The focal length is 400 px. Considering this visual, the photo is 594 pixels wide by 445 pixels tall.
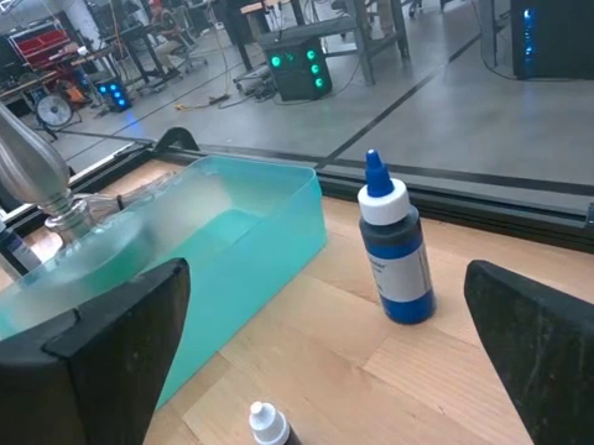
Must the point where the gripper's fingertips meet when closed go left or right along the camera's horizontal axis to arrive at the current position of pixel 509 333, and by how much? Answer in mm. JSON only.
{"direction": "right", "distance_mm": 39}

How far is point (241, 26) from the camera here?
3.425m

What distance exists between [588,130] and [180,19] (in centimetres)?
317.4

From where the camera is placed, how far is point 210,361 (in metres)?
0.293

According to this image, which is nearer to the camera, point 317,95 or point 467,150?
point 467,150

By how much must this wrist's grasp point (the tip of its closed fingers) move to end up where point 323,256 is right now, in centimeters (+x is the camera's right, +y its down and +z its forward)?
(1.5, 1.2, 24.3)

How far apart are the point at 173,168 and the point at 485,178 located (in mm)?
1571

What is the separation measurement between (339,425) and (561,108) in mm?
2472

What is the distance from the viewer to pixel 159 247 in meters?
0.441

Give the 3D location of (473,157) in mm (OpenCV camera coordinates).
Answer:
(873, -323, 1989)

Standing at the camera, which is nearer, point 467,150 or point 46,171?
point 46,171

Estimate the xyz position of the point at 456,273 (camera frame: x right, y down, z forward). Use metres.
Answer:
(0.113, 0.036, 0.286)

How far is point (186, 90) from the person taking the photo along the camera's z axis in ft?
11.403

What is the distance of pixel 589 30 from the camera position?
2197mm

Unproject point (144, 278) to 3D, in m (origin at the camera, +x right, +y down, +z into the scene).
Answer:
(-0.035, 0.013, 0.091)

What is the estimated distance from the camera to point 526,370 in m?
0.084

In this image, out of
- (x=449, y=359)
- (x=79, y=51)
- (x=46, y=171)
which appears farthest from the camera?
(x=79, y=51)

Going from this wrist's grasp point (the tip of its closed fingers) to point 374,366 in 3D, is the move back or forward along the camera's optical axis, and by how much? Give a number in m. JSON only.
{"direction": "forward", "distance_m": 0.134}

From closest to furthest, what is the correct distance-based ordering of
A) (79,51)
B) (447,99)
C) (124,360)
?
(124,360), (447,99), (79,51)

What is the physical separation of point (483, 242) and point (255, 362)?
18.8 centimetres

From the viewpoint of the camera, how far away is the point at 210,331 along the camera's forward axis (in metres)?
0.291

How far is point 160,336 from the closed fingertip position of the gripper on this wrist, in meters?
0.044

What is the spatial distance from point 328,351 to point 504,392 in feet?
0.338

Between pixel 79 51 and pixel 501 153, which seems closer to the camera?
pixel 501 153

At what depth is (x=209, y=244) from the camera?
42.8cm

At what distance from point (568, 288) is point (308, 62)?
3157 millimetres

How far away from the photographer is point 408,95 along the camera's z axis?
2.909 meters
